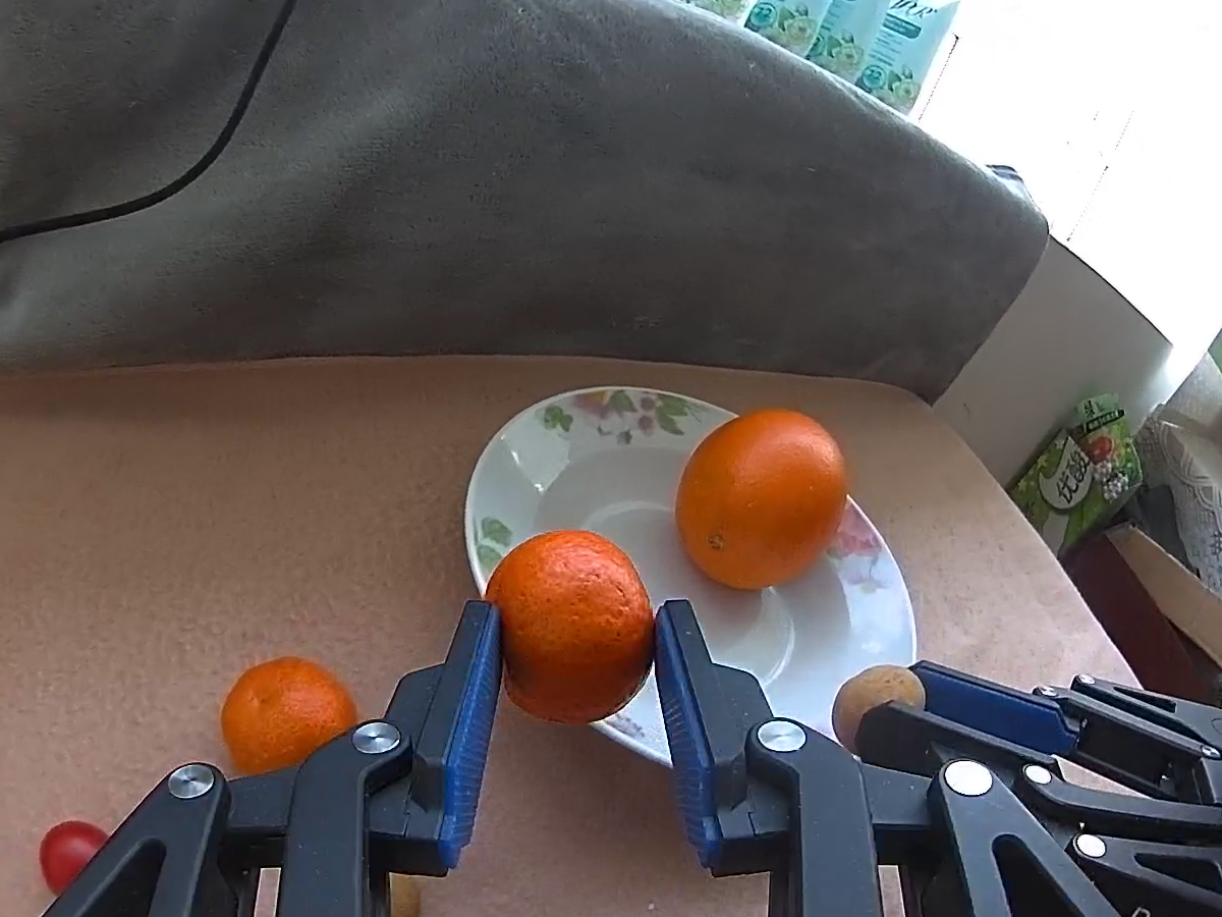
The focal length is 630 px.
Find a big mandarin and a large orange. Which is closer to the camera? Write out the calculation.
Big mandarin: pixel (287, 706), depth: about 13.1 cm
Large orange: pixel (763, 485), depth: about 21.0 cm
Comparison: 13.1 < 21.0
Closer to the camera: big mandarin
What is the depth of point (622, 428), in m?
0.266
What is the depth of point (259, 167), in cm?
17.7
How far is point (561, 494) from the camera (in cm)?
23.7
